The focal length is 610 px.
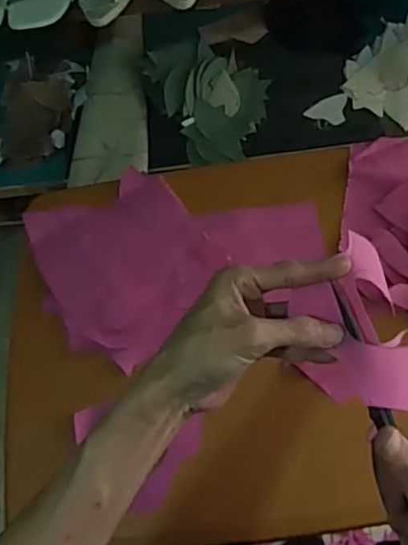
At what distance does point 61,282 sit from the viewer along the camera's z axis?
80.5cm

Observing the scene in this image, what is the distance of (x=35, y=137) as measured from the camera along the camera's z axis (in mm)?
1015

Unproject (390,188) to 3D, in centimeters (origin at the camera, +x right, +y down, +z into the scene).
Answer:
(26.0, -11.6, 82.6)

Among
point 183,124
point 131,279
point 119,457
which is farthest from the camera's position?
point 183,124

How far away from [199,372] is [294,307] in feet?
0.296

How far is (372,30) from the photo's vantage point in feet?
3.393

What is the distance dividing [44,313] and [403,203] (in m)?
0.494

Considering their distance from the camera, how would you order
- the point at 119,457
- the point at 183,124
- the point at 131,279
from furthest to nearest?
the point at 183,124
the point at 131,279
the point at 119,457

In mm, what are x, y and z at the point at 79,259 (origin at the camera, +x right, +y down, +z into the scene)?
(-158, -18, 798)

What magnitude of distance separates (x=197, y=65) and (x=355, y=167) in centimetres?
32.7

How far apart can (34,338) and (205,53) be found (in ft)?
1.757

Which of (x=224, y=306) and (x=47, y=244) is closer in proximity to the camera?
(x=224, y=306)

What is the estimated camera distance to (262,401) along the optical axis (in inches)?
29.31

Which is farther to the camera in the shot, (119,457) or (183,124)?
(183,124)

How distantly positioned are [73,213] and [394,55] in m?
0.591

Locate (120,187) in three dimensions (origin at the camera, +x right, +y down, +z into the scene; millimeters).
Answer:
(-119, -123, 875)

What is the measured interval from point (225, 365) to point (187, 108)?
2.138 feet

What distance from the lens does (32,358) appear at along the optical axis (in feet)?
2.597

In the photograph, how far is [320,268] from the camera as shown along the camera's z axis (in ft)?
1.446

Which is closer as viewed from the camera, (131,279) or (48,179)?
(131,279)

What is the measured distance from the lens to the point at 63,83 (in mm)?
1036

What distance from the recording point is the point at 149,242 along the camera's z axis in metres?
0.814

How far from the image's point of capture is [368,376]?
428 mm
